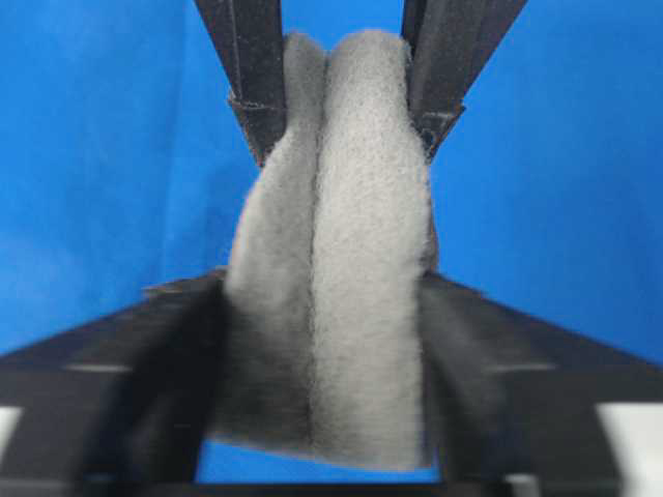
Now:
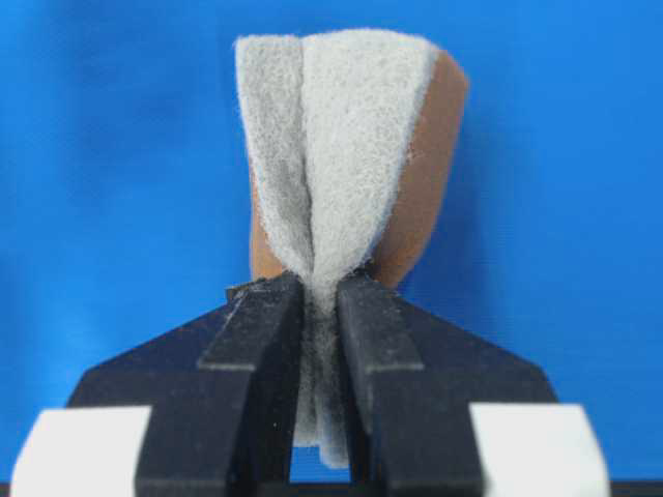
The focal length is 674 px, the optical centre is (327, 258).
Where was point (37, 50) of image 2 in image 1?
[174, 250]
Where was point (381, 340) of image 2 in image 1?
on the gripper
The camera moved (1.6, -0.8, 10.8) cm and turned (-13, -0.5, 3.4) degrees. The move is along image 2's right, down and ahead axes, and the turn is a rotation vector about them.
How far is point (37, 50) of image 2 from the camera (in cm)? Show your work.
Match in image 1: (174, 250)
Lens distortion: small
Corrected for the turn = (174, 250) rotated by (13, 0.5, -3.4) degrees = (171, 104)
Disparity in x = 171 - 37 = 134 px
Pixels from centre = 171 - 327 = -156 px
Depth = (focal length × move right - pixels from centre × move ahead) / disparity = (674 × 1.6 - (-156) × 10.8) / 134 = (1078.4 - (-1684.8)) / 134 = 2763.2 / 134 = 20.6 cm
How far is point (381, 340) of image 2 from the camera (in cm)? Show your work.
Match in image 1: it moves with the camera, so can't triangulate
Depth by eye ≈ 9.5 cm
